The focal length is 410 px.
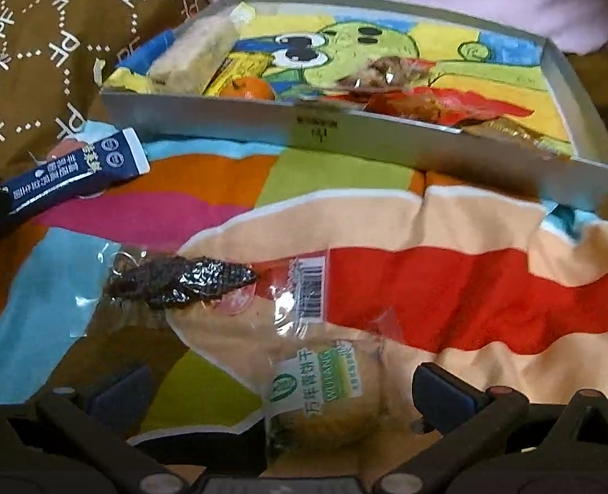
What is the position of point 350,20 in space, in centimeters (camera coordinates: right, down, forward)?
(5.3, -24.8, 39.6)

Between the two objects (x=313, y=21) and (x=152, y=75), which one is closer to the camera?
(x=152, y=75)

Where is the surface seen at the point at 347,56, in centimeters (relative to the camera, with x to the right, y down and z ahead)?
(4.1, -17.4, 34.3)

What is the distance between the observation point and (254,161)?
24.7cm

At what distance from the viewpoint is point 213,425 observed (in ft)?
0.550

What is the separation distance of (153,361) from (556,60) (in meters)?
0.416

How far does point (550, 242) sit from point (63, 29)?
1.375 ft

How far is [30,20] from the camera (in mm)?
284

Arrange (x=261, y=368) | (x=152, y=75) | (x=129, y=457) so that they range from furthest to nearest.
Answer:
(x=152, y=75), (x=261, y=368), (x=129, y=457)

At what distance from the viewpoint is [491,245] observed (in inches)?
7.78

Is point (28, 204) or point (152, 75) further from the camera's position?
point (152, 75)

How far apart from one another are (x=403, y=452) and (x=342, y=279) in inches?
3.54

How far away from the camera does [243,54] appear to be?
0.324m

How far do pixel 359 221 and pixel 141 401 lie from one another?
0.144 meters

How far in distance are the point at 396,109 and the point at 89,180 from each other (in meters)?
0.201

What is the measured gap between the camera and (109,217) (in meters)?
0.230

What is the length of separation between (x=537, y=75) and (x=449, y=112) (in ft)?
0.637

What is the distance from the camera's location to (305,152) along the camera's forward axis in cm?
24.6

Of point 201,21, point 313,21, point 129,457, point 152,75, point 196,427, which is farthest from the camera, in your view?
point 313,21

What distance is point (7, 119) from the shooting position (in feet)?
0.883

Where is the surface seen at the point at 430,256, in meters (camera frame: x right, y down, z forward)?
(0.064, 0.005, 0.202)

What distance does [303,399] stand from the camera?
0.161 metres
